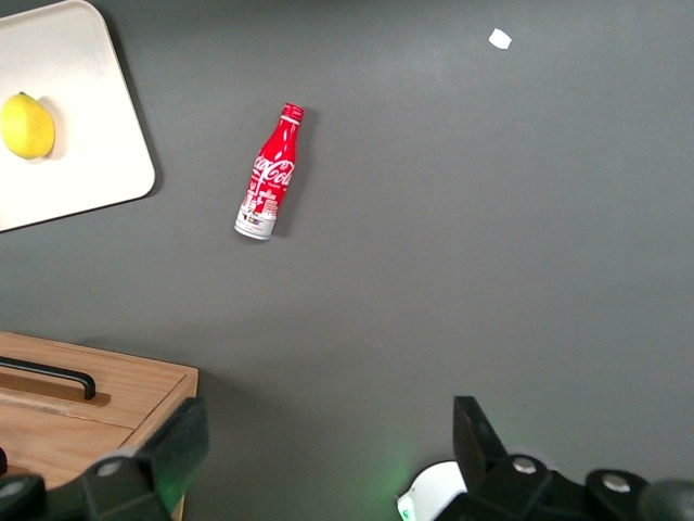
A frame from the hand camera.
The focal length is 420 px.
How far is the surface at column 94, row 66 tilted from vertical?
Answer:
around 89°
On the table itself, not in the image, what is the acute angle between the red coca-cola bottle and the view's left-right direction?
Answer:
around 68°
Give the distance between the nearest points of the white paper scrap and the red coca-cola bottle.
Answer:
around 27.1 centimeters
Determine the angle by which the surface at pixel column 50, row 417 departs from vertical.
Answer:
around 6°
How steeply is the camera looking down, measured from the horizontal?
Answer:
around 78°
